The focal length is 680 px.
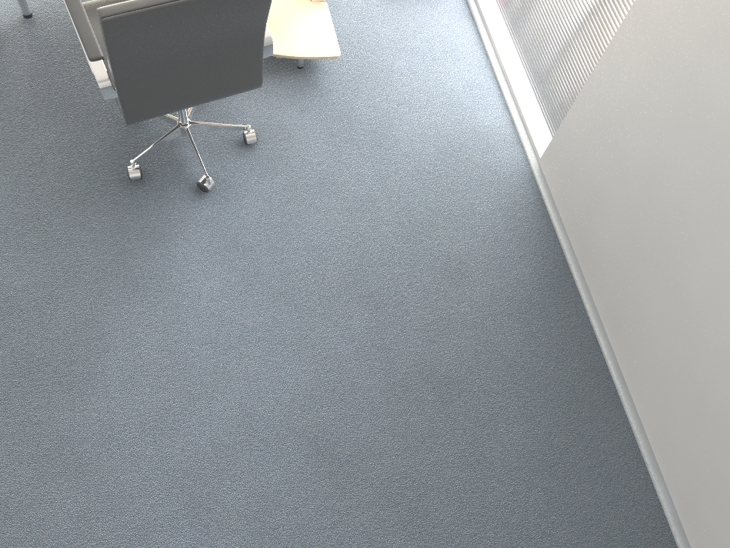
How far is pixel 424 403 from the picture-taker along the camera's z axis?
250cm

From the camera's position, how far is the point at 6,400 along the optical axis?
2320 millimetres

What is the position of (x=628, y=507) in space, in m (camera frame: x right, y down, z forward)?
(0.94, 0.83, 2.43)

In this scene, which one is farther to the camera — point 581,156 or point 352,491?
point 581,156

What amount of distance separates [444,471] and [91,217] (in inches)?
64.7

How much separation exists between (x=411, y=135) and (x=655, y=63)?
3.70 ft

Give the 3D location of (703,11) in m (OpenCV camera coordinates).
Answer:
(0.97, -0.75, 1.94)

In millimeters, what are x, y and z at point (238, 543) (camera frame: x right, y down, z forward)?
(-408, 871, 2216)

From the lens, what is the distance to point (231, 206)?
2761 mm

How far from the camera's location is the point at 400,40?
3.28 meters

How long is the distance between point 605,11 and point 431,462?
1.76 metres

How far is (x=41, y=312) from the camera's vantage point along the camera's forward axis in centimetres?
247

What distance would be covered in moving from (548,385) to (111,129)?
2.05 metres

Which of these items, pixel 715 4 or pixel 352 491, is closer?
pixel 715 4

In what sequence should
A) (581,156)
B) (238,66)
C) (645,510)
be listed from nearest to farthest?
(238,66), (645,510), (581,156)

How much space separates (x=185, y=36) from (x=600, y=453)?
2005mm

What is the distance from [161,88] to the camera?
220 centimetres

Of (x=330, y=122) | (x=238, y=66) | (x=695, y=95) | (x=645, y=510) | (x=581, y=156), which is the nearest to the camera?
(x=695, y=95)

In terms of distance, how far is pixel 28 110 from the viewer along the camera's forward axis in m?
2.84

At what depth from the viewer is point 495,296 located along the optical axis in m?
2.73

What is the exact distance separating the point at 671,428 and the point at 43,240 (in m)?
2.39

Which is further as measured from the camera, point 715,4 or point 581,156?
point 581,156

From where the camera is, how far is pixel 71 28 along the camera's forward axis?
120 inches
